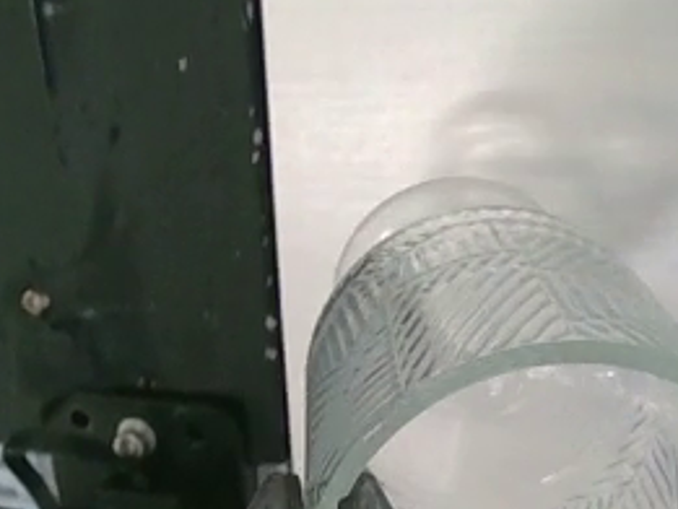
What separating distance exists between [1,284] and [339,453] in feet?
0.707

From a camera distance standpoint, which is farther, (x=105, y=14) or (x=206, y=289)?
(x=206, y=289)

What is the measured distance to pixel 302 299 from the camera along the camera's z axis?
0.294 meters

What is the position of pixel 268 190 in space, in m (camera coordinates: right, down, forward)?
(-0.019, -0.017, 0.286)

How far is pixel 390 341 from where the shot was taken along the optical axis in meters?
0.147

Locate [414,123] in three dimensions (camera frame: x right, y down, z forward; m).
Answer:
(0.019, -0.033, 0.266)

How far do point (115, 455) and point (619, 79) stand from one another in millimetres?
195

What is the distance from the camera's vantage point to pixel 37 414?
33.3 centimetres

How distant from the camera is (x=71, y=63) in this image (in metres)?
0.287

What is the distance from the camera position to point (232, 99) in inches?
10.90

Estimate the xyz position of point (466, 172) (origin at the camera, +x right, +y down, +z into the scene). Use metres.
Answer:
(0.033, -0.021, 0.266)

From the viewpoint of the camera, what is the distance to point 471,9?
0.825 ft

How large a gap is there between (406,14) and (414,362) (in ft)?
0.463

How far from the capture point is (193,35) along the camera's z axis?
274 millimetres

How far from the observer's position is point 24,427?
33.7 centimetres

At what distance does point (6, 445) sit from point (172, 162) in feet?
0.400

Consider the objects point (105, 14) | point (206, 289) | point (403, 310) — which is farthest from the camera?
point (206, 289)

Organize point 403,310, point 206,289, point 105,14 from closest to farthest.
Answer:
point 403,310 → point 105,14 → point 206,289

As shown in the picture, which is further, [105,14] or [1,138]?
[1,138]

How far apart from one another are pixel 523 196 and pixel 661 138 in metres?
0.036

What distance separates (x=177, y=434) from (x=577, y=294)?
20.0 centimetres

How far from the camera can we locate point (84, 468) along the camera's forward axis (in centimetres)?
33.6

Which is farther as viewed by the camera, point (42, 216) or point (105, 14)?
point (42, 216)
